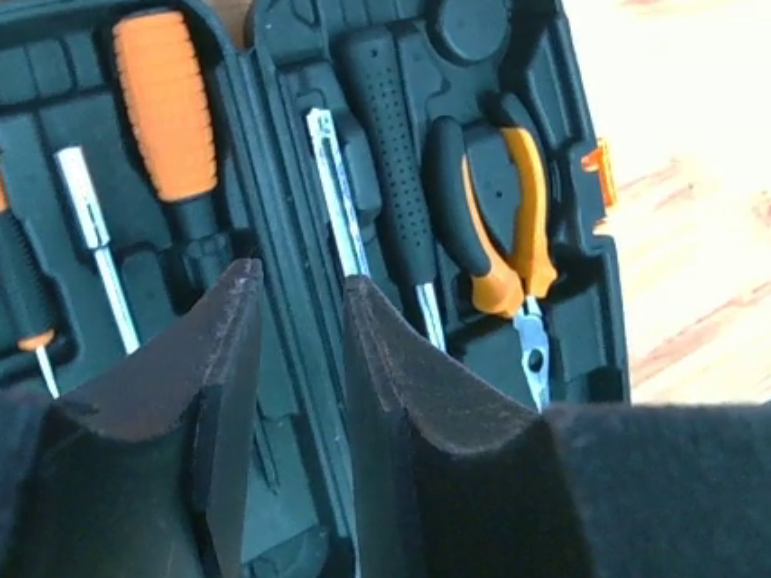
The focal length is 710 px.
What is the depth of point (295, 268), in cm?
26.2
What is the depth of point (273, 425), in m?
0.272
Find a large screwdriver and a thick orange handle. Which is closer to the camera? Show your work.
Large screwdriver: at (371, 65), depth ≈ 27.6 cm
Thick orange handle: at (157, 65), depth ≈ 23.1 cm
Comparison: 23.1 < 27.6
Closer: thick orange handle
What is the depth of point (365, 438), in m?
0.092
